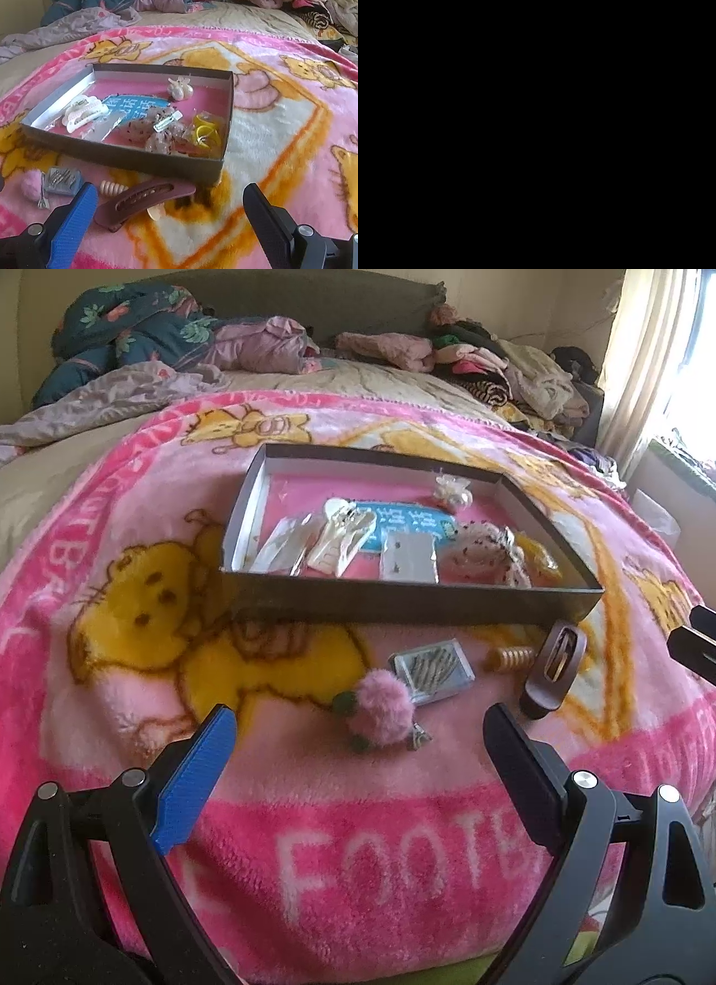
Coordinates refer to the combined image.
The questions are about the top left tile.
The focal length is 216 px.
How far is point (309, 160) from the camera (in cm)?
24.1
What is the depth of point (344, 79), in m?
0.419
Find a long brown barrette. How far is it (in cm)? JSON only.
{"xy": [146, 202], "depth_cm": 19.8}
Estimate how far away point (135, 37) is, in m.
0.681
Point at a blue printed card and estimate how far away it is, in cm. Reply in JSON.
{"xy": [134, 106], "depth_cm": 35.4}
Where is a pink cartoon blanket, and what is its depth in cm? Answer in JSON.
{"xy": [294, 117], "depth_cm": 31.4}
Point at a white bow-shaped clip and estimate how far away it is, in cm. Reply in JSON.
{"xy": [180, 88], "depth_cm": 35.6}
